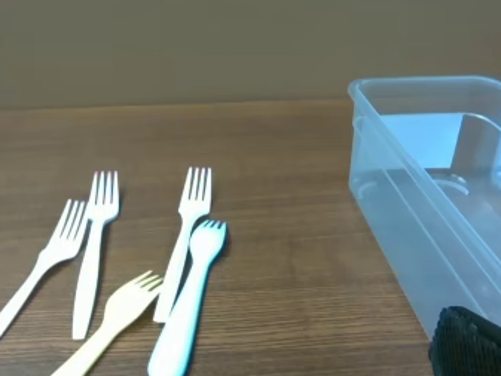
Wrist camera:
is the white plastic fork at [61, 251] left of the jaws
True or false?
True
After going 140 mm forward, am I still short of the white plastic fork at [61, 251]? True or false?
True
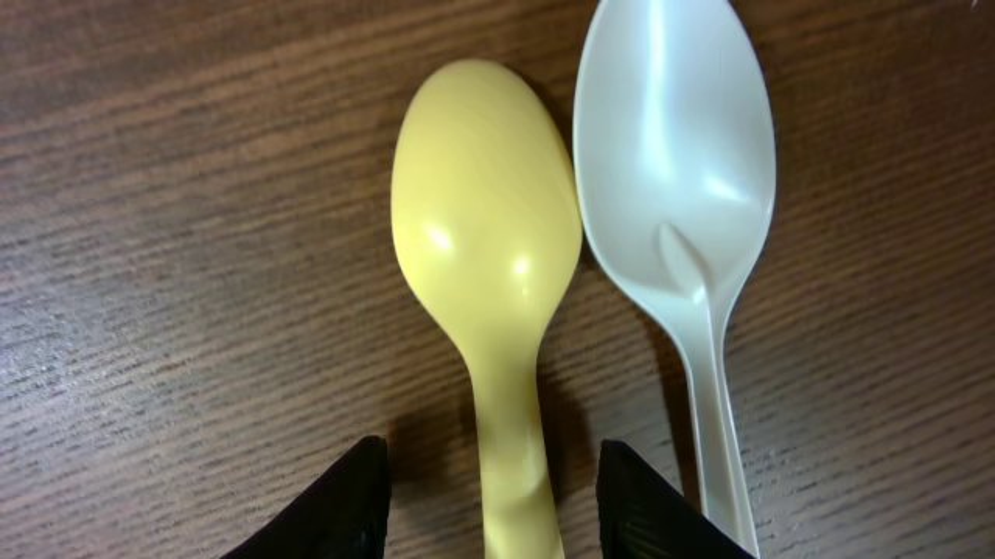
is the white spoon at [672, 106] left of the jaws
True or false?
False
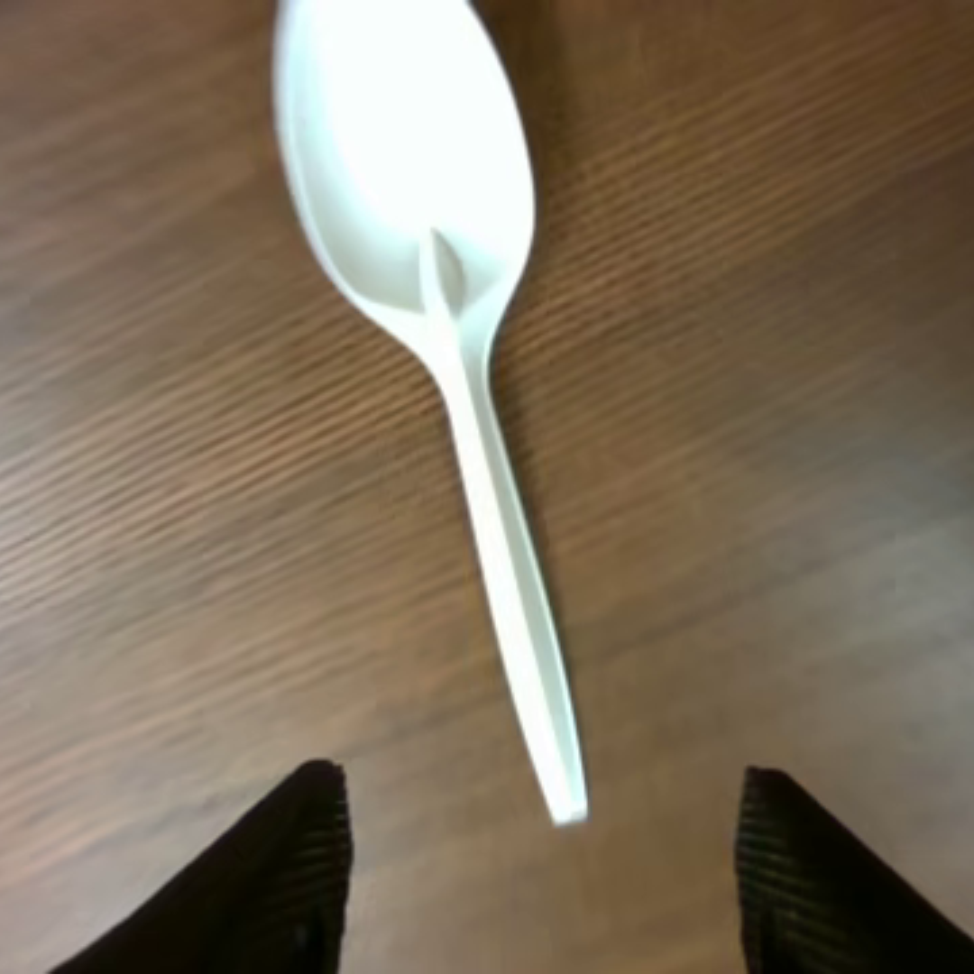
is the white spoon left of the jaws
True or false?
True
